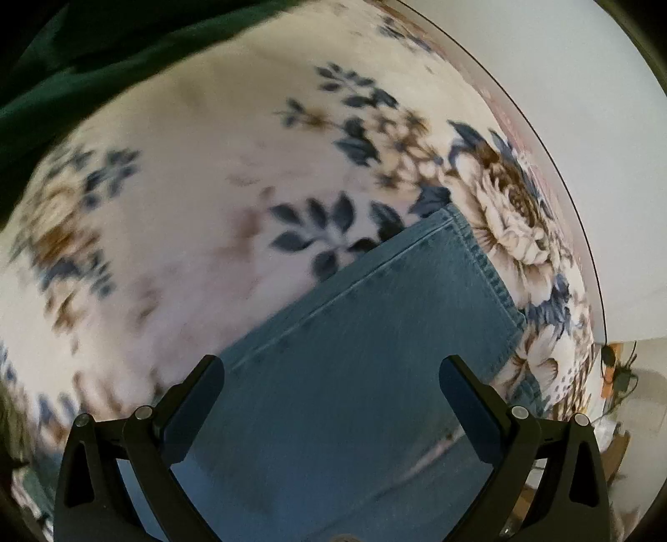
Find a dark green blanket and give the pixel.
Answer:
(84, 50)

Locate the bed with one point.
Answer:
[209, 188]

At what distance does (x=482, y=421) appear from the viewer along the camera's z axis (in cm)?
7.5

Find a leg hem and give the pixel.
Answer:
(480, 267)
